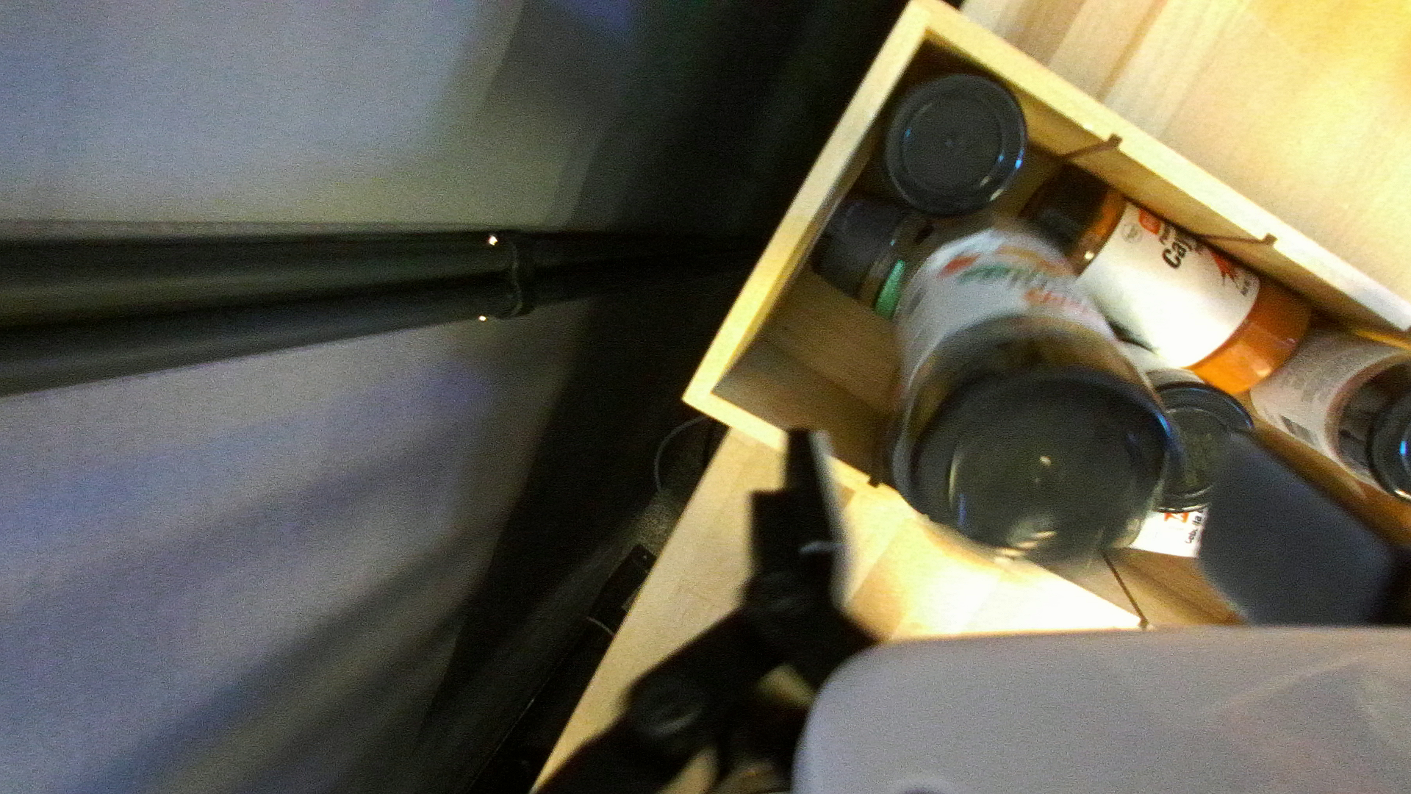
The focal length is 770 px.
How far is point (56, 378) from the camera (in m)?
0.22
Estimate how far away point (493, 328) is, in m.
0.47
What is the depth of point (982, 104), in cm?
23.6
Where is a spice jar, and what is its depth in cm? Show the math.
Position in the image: (1193, 304)
Endpoints: (1025, 208), (1286, 359)
Span in the image = sqrt((1286 - 1025)**2 + (359 - 208)**2) = 302 px
Real span ~ 11.2 cm
Distance = focal length * real span / span in the image = 770 * 11.2 / 302 = 28.6 cm
